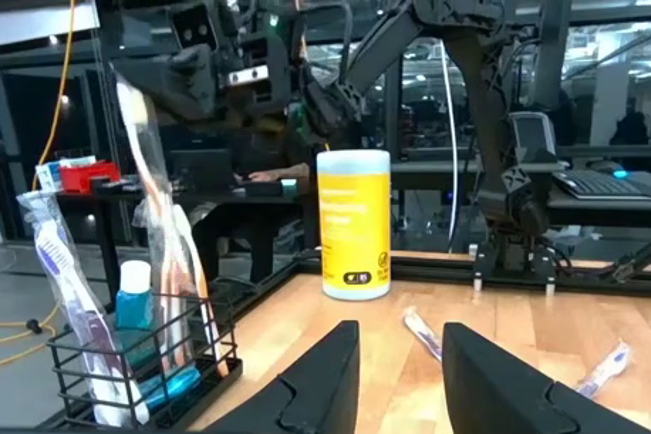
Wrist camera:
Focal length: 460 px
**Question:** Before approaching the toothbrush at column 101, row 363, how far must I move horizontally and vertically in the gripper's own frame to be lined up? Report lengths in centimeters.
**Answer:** Shift 21 cm left and 14 cm down.

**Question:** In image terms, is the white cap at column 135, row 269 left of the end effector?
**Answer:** Yes

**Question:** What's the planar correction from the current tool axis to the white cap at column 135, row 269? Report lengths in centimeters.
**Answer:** Go 20 cm left and 8 cm down.

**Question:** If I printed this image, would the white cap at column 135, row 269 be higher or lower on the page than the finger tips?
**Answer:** The white cap at column 135, row 269 is higher in the image.

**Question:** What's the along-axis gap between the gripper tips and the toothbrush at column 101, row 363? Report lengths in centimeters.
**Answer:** The toothbrush at column 101, row 363: 20 cm.

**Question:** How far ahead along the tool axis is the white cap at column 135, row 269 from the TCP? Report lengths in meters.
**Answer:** Something like 0.26 m.

